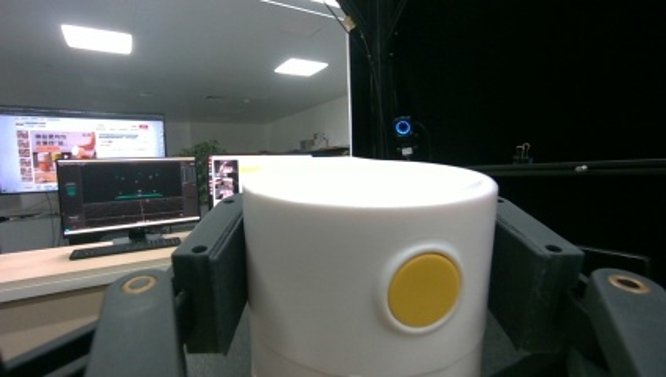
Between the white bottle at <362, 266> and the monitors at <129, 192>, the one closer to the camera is the white bottle.
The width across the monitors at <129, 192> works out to 0.323 meters.
